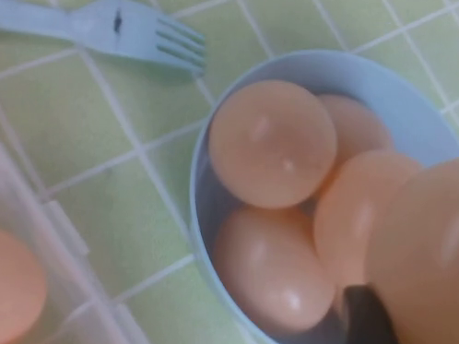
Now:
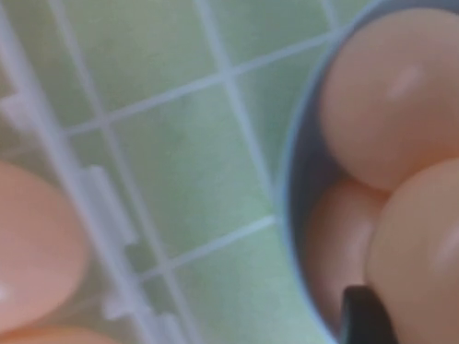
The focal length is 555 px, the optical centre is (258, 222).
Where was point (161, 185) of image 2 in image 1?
[99, 239]
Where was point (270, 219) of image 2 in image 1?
[190, 257]
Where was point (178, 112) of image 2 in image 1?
[106, 181]
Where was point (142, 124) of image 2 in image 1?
[77, 193]
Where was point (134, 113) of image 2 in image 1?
[70, 185]
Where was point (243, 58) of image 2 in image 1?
[153, 136]
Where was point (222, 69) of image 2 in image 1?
[137, 146]
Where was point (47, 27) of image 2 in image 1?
out of view
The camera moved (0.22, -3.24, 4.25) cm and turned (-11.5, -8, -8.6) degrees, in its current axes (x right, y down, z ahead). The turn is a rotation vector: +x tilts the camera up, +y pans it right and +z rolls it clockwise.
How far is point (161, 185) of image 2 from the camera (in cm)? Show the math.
Same point in image 1: (99, 239)
Lens distortion: small
Corrected for the turn = (99, 239) rotated by (11.5, 8, 8.6) degrees = (186, 110)
Parallax in y = 110 - 185 = -75 px
Pixels from centre = 110 - 222 = -112 px
Depth = (focal length · move down - pixels from centre · move ahead) / parallax = (555 · (-3.24) - (-112) · 4.25) / (-75) = (-1798.2 - (-476)) / (-75) = -1322.2 / (-75) = 17.6 cm
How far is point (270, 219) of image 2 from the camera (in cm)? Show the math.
Same point in image 1: (190, 257)
Lens distortion: small
Corrected for the turn = (190, 257) rotated by (11.5, 8, 8.6) degrees = (271, 141)
Parallax in y = 141 - 219 = -78 px
Pixels from centre = 141 - 222 = -81 px
Depth = (focal length · move down - pixels from centre · move ahead) / parallax = (555 · (-3.24) - (-81) · 4.25) / (-78) = (-1798.2 - (-344.25)) / (-78) = -1453.95 / (-78) = 18.6 cm
